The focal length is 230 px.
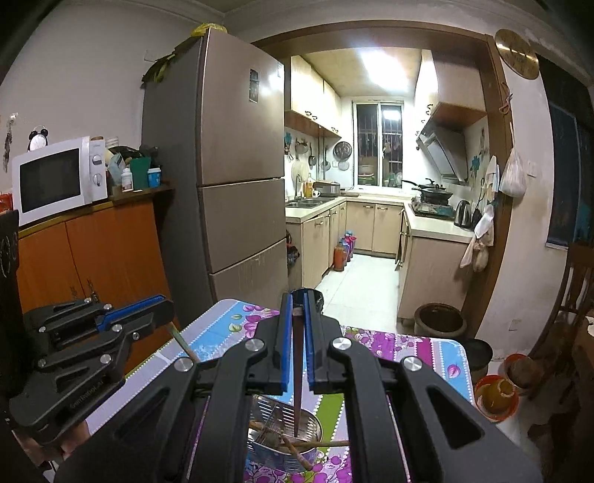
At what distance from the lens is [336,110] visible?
2.741 metres

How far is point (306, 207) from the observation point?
213.4cm

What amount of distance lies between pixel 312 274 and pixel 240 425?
2030 mm

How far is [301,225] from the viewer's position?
5.624ft

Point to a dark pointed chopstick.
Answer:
(298, 386)

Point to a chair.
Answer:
(572,297)

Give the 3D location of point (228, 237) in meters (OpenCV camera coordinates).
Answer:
(-0.288, -0.032, 0.909)

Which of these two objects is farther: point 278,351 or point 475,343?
point 475,343

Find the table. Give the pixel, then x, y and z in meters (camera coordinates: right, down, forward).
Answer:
(438,353), at (0.359, 0.275, 0.454)

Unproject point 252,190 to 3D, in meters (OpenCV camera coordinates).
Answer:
(-0.208, -0.250, 0.996)

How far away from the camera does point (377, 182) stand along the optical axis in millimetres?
3224

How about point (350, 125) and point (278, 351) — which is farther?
point (350, 125)

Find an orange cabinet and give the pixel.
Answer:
(93, 253)

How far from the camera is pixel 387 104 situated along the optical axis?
2737 mm

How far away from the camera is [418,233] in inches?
53.46

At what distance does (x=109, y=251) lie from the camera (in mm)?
641

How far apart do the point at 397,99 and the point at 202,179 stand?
3.192 m

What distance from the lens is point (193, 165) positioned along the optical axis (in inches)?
29.81

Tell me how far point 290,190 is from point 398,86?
198.7cm

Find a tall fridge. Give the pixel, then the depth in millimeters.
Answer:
(238,178), 901 millimeters

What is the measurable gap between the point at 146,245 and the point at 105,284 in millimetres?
250

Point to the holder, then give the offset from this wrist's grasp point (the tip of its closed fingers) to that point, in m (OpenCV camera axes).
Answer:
(308, 430), offset (0.013, 0.226, 0.116)

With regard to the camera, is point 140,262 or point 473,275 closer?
point 140,262
